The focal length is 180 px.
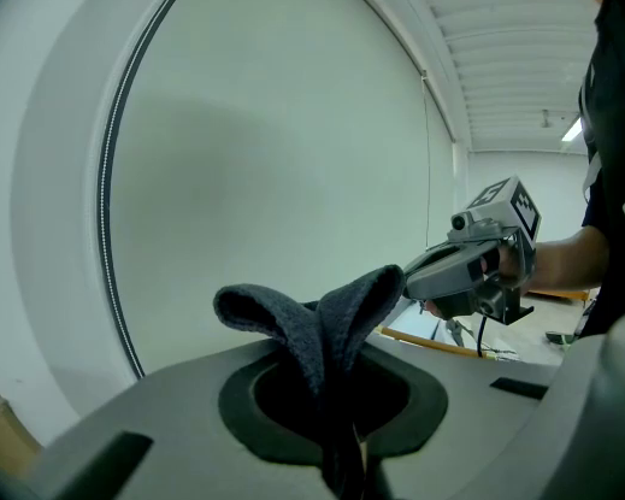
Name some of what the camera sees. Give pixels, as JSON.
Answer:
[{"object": "cloth", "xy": [322, 325]}]

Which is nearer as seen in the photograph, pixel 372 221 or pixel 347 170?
pixel 347 170

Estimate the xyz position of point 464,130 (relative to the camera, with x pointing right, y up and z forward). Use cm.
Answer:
(267.9, 211.0, 223.1)

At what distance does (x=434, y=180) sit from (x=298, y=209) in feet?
5.196

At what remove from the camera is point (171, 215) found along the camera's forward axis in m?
0.297

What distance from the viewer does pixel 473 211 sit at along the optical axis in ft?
0.554

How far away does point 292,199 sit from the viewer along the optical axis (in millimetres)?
466

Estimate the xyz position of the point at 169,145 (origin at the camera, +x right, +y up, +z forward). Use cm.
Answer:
(-27.8, 19.5, 26.9)

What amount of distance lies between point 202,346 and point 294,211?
0.394 m

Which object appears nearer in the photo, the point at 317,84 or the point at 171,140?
the point at 171,140

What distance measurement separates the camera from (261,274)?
0.436m

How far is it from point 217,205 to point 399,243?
0.910 metres

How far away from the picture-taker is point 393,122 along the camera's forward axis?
80.1 centimetres

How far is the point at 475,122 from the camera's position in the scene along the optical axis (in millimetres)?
2047

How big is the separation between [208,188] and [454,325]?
1606mm

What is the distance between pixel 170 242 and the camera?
0.302 meters

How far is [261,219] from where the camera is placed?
421 millimetres
